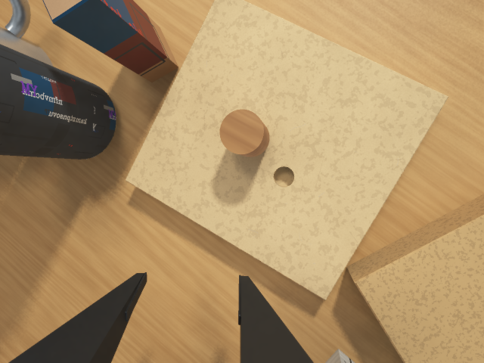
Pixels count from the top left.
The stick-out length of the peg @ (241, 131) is 3cm.
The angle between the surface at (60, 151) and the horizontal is 90 deg.
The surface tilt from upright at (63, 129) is 0 deg.
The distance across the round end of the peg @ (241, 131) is 2cm.
